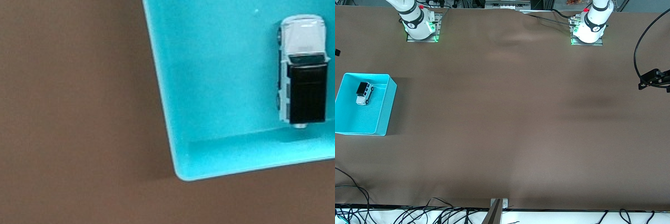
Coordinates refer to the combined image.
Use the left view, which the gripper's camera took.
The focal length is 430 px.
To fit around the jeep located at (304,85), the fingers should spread 5cm.
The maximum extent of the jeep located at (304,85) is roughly 13cm.
